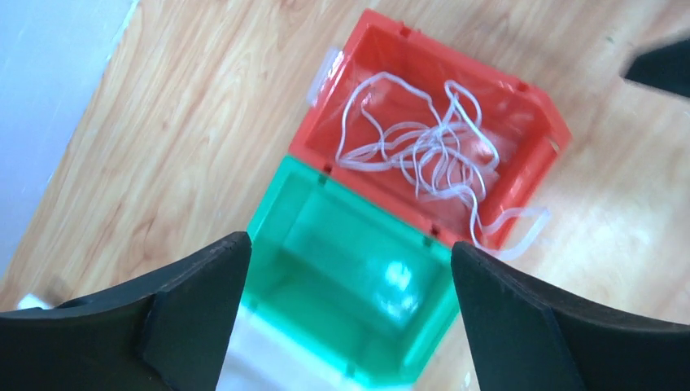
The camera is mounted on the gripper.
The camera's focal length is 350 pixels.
The lateral move that lines the hand up with the green rectangular bin seen at <348, 287> is 0.3 cm left.
Compared with the fingertips, the red rectangular bin seen at <523, 125> sits off to the side by 13.3 cm right.
The approach-axis offset between the TCP and the green rectangular bin seen at <348, 287> is 7.0 cm.
Looking down the gripper's axis, the fingertips are behind the red rectangular bin seen at <523, 125> by 14.0 cm.
